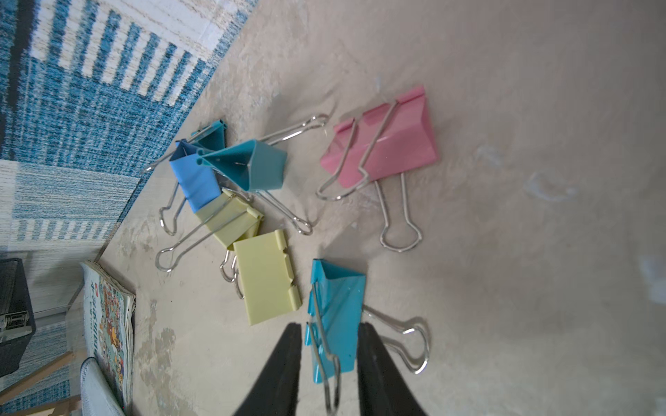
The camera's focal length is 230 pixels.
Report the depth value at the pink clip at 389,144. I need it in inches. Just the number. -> 4.1
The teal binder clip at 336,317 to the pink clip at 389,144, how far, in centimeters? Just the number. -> 8.7
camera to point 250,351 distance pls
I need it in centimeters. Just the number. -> 19.2
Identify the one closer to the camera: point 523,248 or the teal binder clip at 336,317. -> point 523,248
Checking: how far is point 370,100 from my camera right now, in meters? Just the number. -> 0.132
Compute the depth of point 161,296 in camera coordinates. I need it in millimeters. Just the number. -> 288
